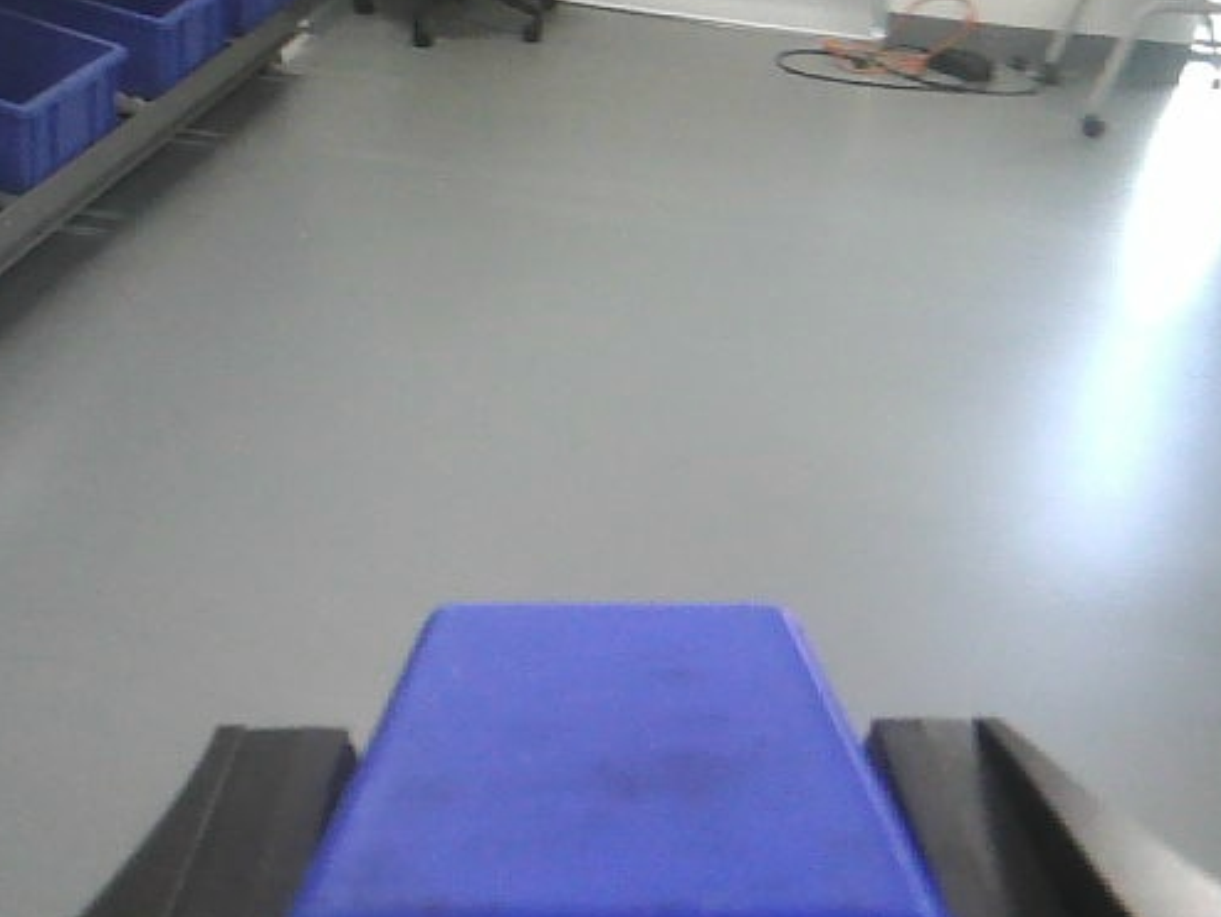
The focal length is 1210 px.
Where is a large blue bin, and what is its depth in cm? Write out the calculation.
Position in the image: (619, 873)
Opposite edges: (317, 856), (918, 856)
Size in the image = 918 - 317 = 601 px
Real size: about 4.3 cm
Distance from the camera = focal length * real size / size in the image = 1210 * 4.3 / 601 = 8.7 cm
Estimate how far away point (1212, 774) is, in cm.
144.1
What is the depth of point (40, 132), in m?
1.960
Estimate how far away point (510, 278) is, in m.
2.355
